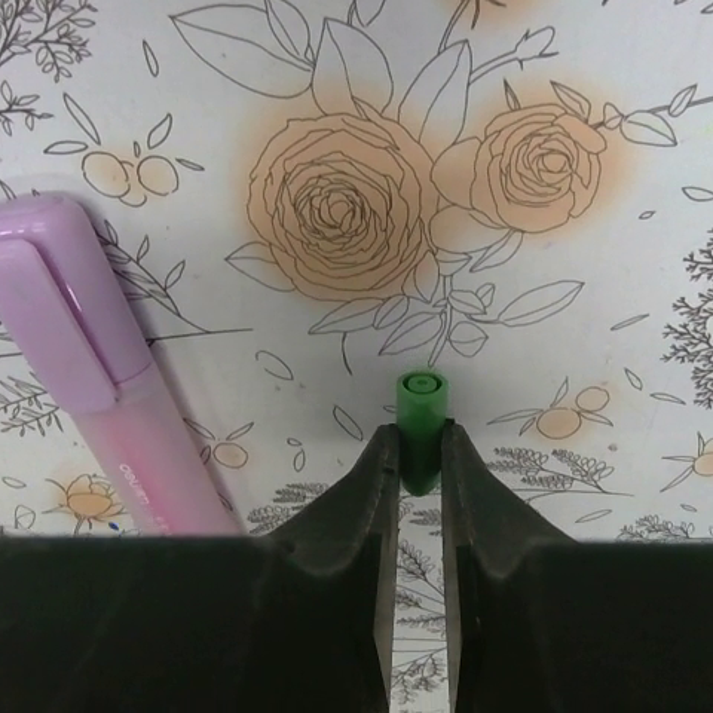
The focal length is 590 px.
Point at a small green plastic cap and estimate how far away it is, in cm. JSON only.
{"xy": [422, 409], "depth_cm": 13.5}
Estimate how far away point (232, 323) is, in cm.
13.7
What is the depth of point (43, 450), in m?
0.158
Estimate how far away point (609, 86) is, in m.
0.110
